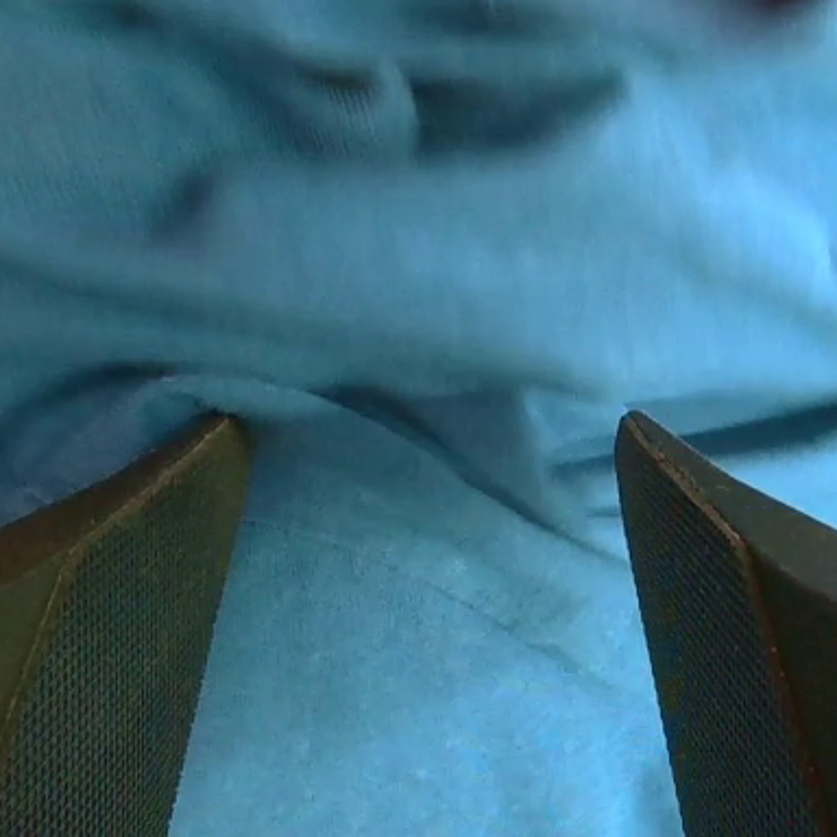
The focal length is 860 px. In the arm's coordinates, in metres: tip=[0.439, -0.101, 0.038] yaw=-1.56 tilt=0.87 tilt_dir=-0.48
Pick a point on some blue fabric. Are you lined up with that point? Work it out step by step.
Blue fabric: at (419, 184)
Where the gripper would land if lowered vertically: (403, 421)
Error right in the image ≈ -0.004 m
Error up in the image ≈ 0.042 m
Image right, in the arm's axes = (cos(yaw), sin(yaw)) = (cos(-1.56), sin(-1.56)) = (0.011, -1.000)
Image up, in the arm's axes = (-sin(yaw), cos(yaw)) = (1.000, 0.011)
Move = error right × image right + error up × image up = -0.004 × (0.011, -1.000) + 0.042 × (1.000, 0.011) = (0.042, 0.004) m
Target = tip + move = (0.439, -0.101) + (0.042, 0.004) = (0.481, -0.097) m
Distance to move = √(0.042² + 0.004²) = 0.042 m
Lined up (within 0.02 m)? 0.042 ≥ 0.02, so no
